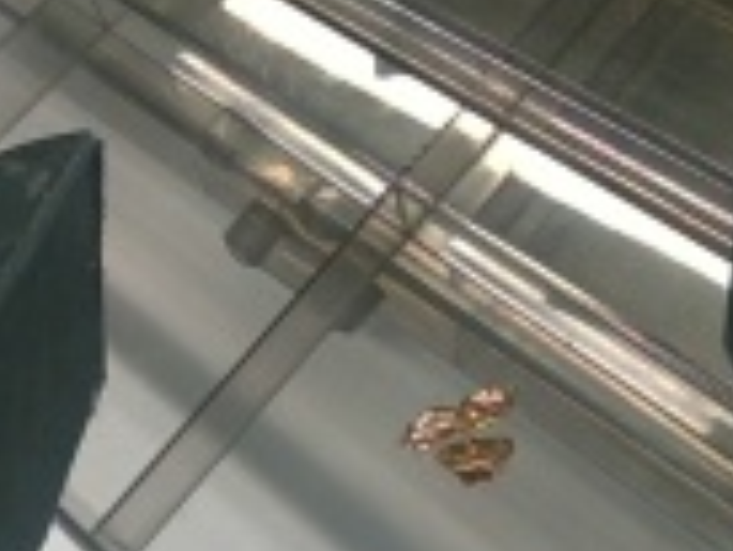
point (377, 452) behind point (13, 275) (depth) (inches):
6.8
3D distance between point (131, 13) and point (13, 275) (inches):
5.3
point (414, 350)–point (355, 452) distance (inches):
1.0
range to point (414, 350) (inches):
10.1
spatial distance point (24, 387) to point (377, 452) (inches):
6.9
